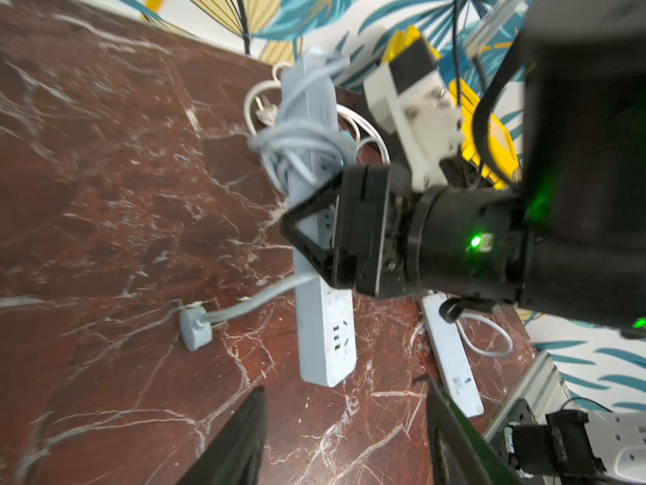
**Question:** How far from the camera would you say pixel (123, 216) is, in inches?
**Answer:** 11.6 inches

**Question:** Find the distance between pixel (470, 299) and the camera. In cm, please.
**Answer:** 13.5 centimeters

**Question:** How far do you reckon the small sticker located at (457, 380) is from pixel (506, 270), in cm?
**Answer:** 36.0 centimeters

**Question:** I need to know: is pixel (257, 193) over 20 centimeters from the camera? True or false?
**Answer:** true

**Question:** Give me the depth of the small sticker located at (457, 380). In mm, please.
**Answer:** 397 millimeters

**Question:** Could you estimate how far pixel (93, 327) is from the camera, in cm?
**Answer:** 24.8 centimeters

